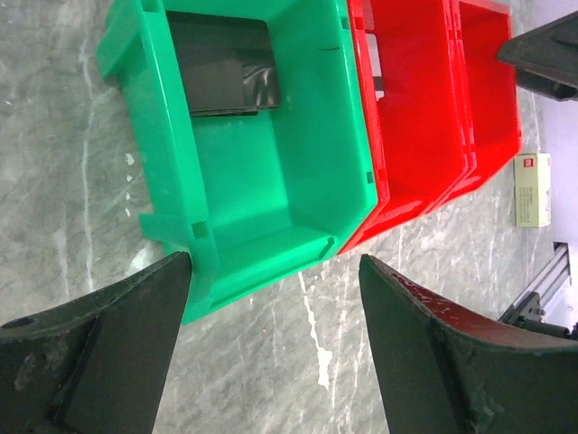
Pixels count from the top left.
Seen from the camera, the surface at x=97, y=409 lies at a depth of 78 millimeters.
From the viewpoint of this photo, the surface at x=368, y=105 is 211 millimeters away.
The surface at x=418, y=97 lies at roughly 290 millimeters from the camera.
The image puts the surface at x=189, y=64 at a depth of 199 millimeters.
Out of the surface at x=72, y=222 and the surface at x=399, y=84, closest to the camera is the surface at x=72, y=222.
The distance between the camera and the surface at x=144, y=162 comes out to 204 millimeters.
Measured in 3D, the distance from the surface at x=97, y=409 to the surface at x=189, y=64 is 178 millimeters.
